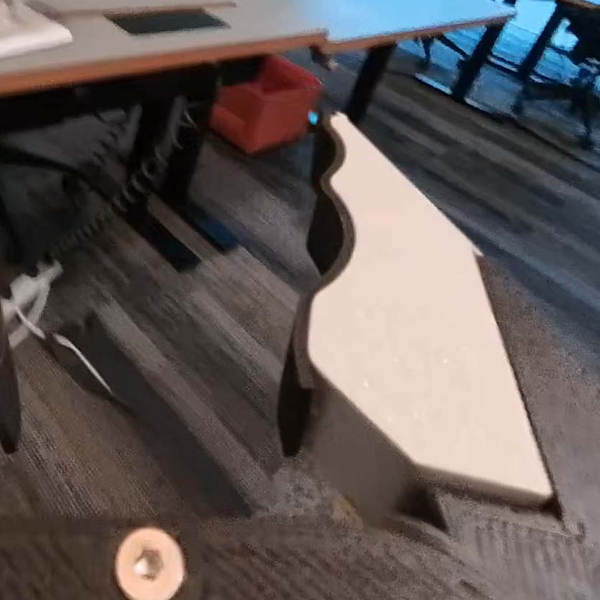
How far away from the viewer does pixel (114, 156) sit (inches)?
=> roughly 76.8 in
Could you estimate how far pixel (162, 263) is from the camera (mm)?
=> roughly 1690 mm
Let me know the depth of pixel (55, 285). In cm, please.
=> roughly 147.3 cm
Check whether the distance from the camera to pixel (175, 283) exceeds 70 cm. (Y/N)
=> Y
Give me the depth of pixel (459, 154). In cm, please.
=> roughly 296.7 cm
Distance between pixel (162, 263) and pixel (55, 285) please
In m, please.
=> roughly 0.332 m
